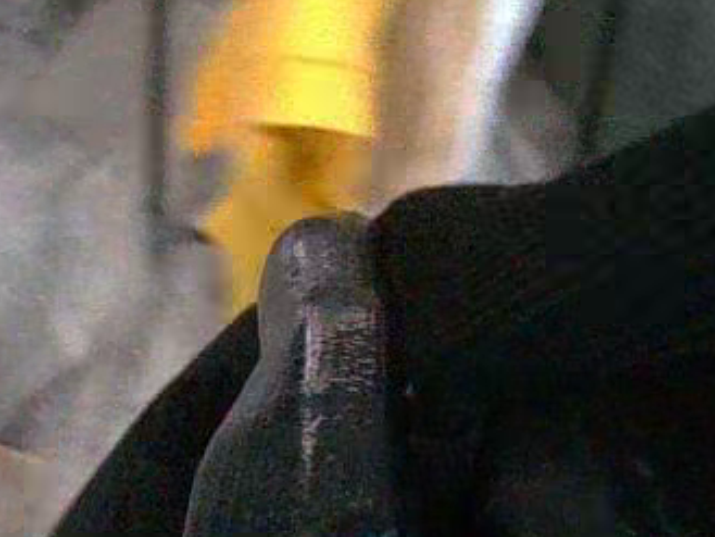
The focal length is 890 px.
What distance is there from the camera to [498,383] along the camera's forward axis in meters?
0.061

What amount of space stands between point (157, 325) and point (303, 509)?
916 mm

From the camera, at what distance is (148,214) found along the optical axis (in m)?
1.047

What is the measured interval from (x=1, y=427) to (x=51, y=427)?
0.151 ft

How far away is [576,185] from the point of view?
62 millimetres

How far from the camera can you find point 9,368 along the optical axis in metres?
0.879

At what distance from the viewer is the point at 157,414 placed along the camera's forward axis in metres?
0.098

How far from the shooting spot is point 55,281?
95.3 centimetres

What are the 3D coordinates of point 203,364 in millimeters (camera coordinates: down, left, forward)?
(11, 17, 99)

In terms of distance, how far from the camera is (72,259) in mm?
977

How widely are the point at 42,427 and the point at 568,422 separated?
0.860 m

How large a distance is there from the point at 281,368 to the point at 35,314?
91.7 cm

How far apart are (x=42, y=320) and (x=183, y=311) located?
14.7cm

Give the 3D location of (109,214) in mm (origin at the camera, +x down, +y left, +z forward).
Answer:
(-64, 294, 1033)

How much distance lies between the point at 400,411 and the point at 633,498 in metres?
0.017

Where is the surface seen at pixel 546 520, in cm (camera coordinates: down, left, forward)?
(1.7, -1.2, 5.9)

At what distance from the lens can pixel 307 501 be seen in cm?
5.7

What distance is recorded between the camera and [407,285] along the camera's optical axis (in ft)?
0.231
